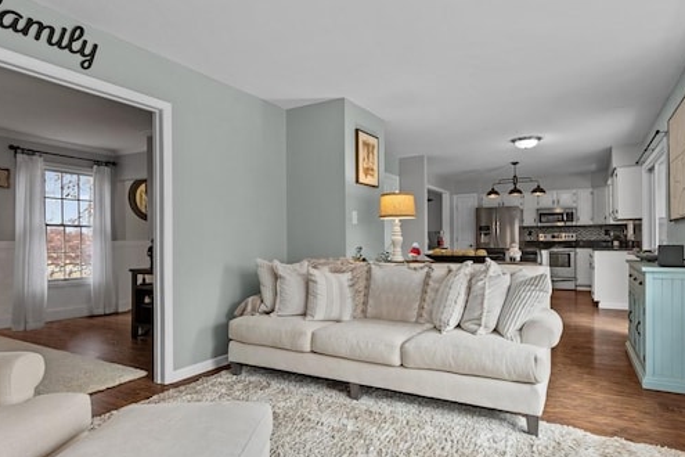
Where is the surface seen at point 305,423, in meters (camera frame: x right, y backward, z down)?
(-0.21, -2.40, 1.13)

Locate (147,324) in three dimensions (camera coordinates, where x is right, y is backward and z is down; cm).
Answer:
(-217, -482, 109)

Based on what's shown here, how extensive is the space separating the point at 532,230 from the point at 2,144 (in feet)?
31.2

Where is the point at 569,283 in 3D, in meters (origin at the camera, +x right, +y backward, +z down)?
(4.78, -8.48, 1.15)

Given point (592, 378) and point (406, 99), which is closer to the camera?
point (592, 378)

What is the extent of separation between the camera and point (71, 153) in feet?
20.9

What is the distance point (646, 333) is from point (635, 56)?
2093 millimetres

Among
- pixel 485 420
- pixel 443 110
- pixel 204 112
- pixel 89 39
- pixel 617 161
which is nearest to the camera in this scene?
pixel 485 420

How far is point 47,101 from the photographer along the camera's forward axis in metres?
4.57

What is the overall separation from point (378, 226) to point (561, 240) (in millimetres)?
6210

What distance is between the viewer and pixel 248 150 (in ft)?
13.4

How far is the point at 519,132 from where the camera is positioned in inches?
215

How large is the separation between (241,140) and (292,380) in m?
2.20

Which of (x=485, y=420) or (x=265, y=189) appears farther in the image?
(x=265, y=189)

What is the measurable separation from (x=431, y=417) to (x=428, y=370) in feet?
0.88

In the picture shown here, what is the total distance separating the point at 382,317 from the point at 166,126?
2204mm

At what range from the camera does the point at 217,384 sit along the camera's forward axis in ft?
10.4

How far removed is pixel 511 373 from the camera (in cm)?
224

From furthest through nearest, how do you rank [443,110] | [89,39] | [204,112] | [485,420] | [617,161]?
[617,161] → [443,110] → [204,112] → [89,39] → [485,420]

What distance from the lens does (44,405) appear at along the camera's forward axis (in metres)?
1.47

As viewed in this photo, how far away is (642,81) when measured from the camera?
3.63 meters

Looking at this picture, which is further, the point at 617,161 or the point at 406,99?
the point at 617,161

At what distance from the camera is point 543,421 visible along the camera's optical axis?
2.33 meters
